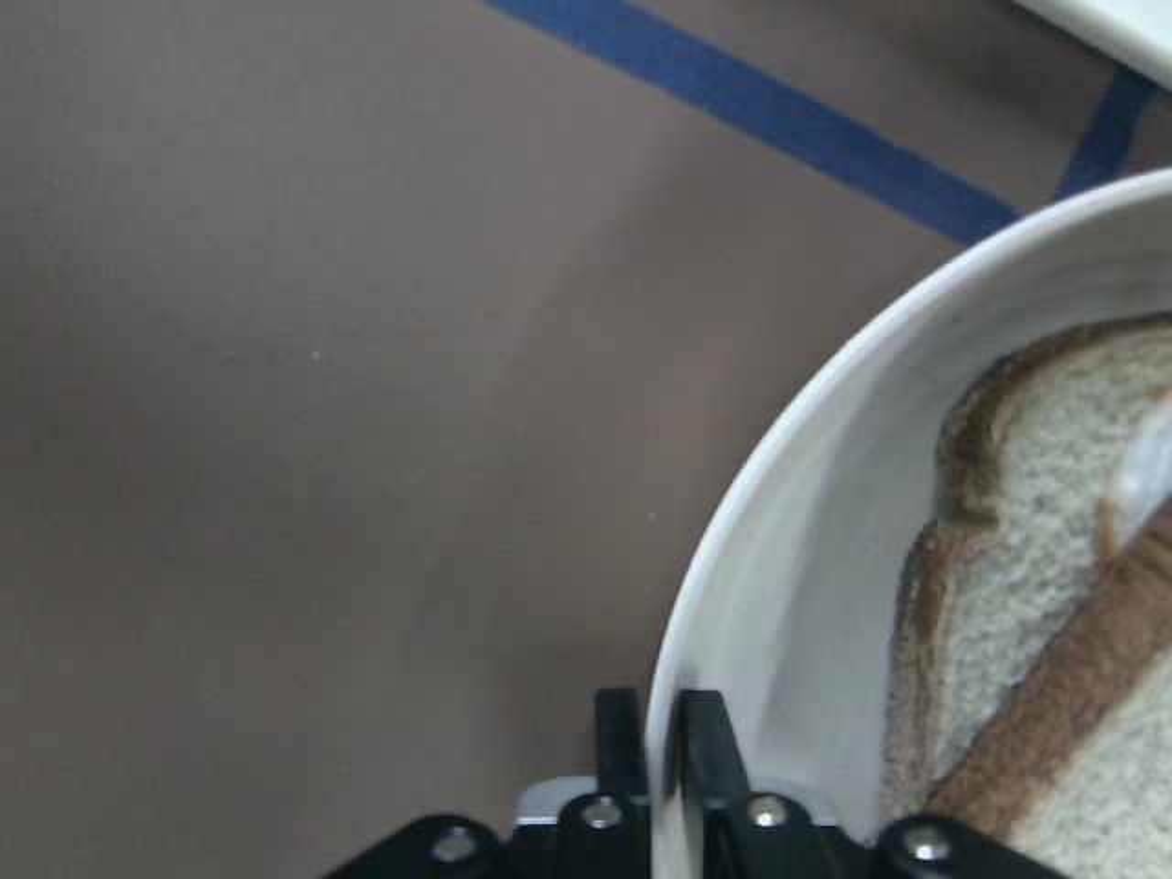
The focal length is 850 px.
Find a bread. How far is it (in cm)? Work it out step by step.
Location: (998, 572)
Endpoints: (924, 528), (1090, 587)
Span in pixels = √((1090 − 924)² + (587 − 528)²) = 176 px
Actual span ≈ 3.1 cm
Depth = focal length × actual span / span in pixels = 850 × 3.1 / 176 = 15.0 cm
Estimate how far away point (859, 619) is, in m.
0.156
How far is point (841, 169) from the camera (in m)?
0.147
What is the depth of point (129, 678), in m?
0.152
